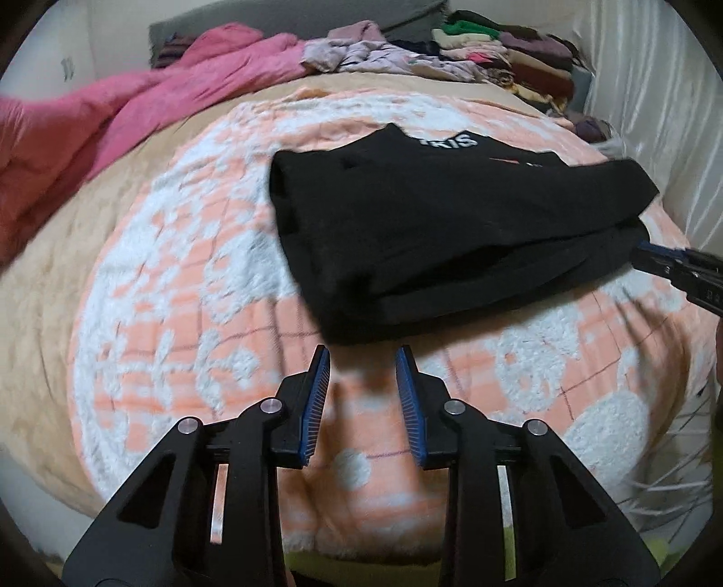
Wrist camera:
What depth would a depth sensor at the camera report for the spot at (474, 64) (cm)? Just the number.
=> 74.7
What is the distance between the spot at (202, 118) and the spot at (575, 327), measured point to point (cm)? Just the number.
=> 78.4
How far away does the spot at (173, 368) sit from the point where this was shot (cm)? Just the number.
=> 13.7
Is the spot at (575, 327) at a shallower depth than the spot at (286, 65)? Reply YES or NO.
=> YES
Which of the spot at (436, 356) or the spot at (514, 123) is the shorter distance from the camera?
=> spot at (436, 356)
How far is the spot at (436, 356) to the spot at (173, 368) (cm)? Just the number.
=> 15.9
